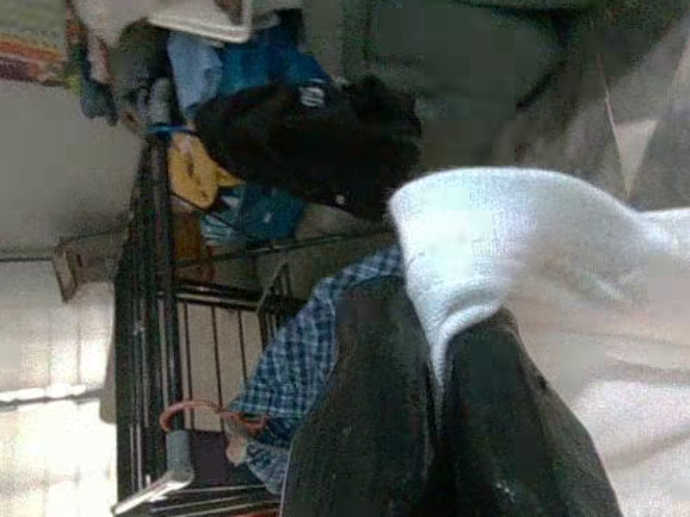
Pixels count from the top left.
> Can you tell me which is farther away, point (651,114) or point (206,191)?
point (206,191)
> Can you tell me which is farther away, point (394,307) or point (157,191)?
point (157,191)
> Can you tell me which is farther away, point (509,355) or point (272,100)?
point (272,100)
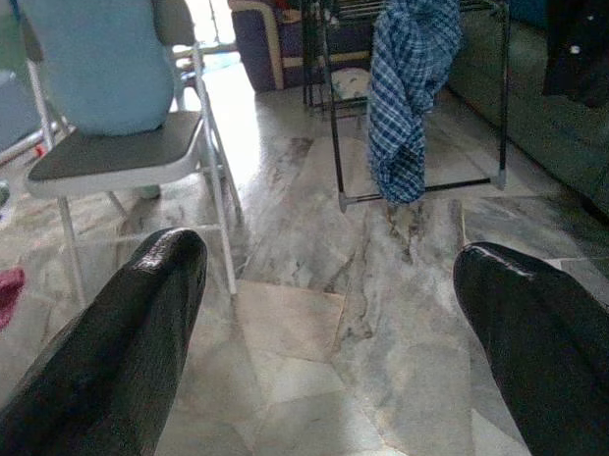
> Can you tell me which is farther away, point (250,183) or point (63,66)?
point (250,183)
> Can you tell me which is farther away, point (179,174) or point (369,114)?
point (179,174)
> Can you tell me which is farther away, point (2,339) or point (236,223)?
point (236,223)
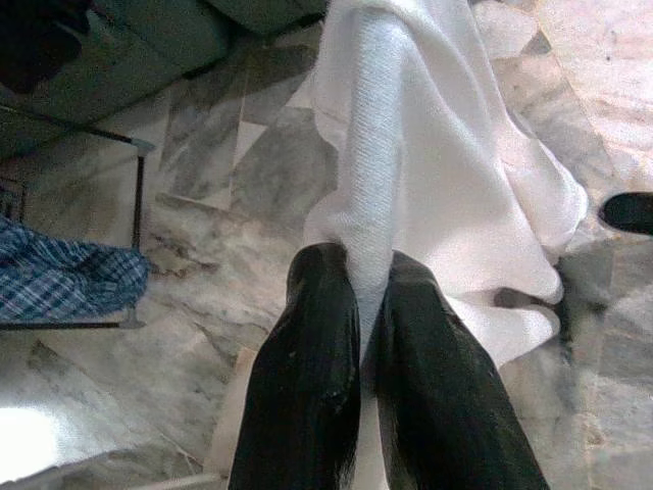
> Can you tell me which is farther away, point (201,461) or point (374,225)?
point (201,461)
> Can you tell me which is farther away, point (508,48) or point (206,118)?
point (206,118)
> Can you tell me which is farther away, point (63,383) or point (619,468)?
point (63,383)
